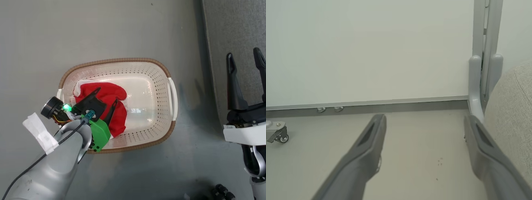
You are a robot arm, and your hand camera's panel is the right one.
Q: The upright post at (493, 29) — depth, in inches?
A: 22.6 in or so.
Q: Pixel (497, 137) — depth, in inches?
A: 12.7 in or so.
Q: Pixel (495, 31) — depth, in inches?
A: 22.6 in or so.
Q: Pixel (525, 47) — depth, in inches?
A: 23.0 in or so.
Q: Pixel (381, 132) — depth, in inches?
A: 4.0 in or so.
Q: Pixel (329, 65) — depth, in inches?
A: 29.0 in or so.
